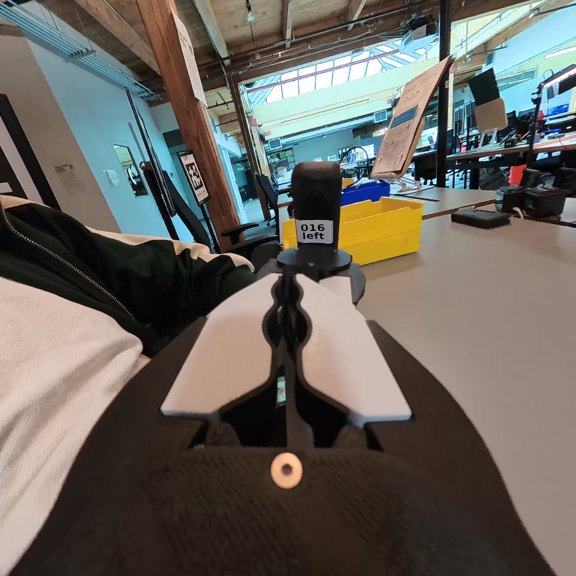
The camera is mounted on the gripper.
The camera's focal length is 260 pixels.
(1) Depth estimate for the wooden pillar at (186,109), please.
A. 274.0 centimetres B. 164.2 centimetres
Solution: B
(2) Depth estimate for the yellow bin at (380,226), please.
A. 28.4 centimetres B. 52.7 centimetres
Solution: B
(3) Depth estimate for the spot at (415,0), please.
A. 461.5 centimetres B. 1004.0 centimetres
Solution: A
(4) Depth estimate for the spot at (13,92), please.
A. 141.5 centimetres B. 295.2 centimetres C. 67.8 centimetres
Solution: B
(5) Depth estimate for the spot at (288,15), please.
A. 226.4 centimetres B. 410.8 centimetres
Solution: B
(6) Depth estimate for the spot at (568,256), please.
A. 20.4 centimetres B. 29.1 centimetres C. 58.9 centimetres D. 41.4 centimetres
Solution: D
